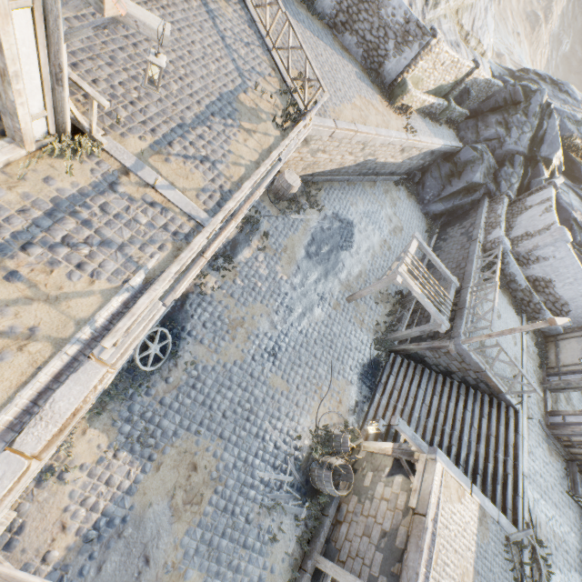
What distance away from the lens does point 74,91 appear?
6.32m

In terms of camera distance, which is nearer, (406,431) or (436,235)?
(406,431)

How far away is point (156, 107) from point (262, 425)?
31.1ft

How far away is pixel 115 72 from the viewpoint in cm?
709

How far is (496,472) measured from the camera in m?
10.3

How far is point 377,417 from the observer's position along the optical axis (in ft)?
37.8

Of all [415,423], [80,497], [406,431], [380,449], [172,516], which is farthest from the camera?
[415,423]

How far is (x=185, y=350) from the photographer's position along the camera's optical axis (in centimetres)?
884

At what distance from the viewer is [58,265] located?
502 centimetres

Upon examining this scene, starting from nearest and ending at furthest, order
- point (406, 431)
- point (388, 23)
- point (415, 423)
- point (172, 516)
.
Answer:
1. point (172, 516)
2. point (406, 431)
3. point (415, 423)
4. point (388, 23)

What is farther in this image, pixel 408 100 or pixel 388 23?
pixel 408 100

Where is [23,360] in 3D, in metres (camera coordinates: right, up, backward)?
(-4.00, -1.04, -4.35)

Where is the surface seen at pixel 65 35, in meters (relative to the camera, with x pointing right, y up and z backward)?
(-3.32, 3.78, -4.30)

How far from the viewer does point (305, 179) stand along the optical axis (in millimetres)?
14688

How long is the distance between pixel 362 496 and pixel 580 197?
27.7 metres

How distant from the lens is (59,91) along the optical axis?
4.98m

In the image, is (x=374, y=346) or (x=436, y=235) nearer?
(x=374, y=346)

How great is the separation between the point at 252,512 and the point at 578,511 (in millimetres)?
13240

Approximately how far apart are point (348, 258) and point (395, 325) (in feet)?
13.3

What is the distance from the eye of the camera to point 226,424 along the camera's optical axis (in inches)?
344

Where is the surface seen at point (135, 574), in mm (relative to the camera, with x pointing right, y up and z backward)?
(-3486, -6369, -6543)

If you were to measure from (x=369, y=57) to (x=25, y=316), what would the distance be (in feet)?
62.4

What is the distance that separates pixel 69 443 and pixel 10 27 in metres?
7.63
